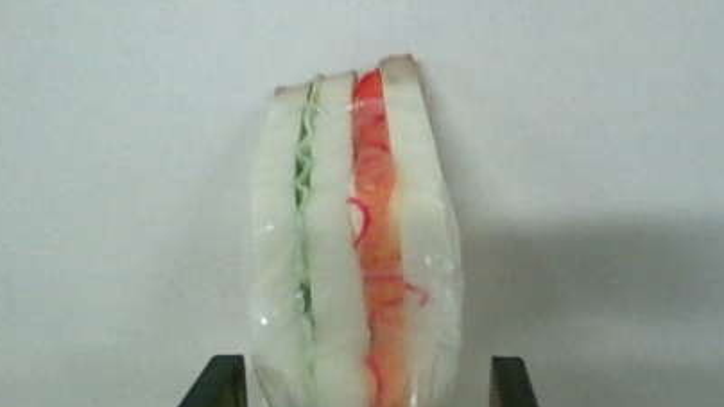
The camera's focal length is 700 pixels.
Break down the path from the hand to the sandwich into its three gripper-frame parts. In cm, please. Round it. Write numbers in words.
Left: zero centimetres; up: two centimetres; forward: zero centimetres
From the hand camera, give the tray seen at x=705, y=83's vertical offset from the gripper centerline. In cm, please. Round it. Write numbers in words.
Up: seven centimetres
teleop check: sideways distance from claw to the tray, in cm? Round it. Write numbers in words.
Right: ten centimetres
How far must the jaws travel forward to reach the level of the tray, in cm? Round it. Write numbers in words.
Seven centimetres
